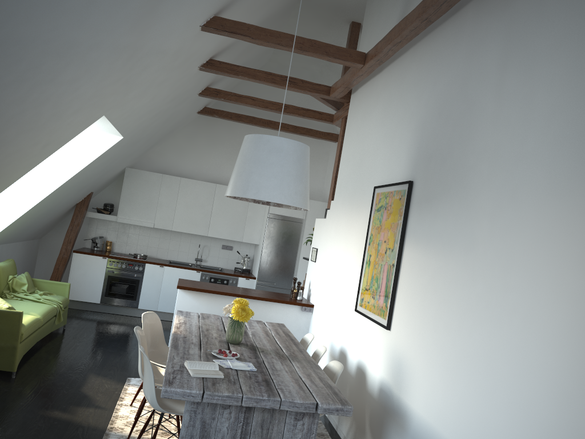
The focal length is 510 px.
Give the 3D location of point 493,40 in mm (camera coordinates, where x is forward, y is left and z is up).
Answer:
(3172, -1257, 1121)

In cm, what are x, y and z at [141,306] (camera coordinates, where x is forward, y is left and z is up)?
(813, 242, -139)

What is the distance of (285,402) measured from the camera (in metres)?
2.96

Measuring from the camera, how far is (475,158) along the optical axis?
3.14 meters

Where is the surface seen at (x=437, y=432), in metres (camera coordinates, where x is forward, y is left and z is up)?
(3.04, -0.87, -1.28)

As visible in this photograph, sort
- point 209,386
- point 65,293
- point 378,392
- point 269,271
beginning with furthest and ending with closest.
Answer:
1. point 269,271
2. point 65,293
3. point 378,392
4. point 209,386

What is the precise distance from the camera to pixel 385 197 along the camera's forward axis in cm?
443

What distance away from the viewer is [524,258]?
2524mm

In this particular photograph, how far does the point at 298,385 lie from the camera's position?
3265 mm

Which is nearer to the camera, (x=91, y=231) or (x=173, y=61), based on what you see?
(x=173, y=61)

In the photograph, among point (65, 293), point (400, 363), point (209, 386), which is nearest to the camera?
point (209, 386)

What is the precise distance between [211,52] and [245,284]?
3.97 metres

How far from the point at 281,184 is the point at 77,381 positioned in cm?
289

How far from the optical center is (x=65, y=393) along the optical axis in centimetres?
452

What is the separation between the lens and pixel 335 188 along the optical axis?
6.48m

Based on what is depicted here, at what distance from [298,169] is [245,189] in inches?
17.2

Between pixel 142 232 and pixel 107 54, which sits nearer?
pixel 107 54

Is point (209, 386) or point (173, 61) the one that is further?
point (173, 61)

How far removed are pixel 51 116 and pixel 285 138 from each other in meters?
1.89

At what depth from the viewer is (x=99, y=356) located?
5.77 metres

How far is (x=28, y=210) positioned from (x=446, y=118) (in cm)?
508

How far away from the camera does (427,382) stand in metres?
3.26

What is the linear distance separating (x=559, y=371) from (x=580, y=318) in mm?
255
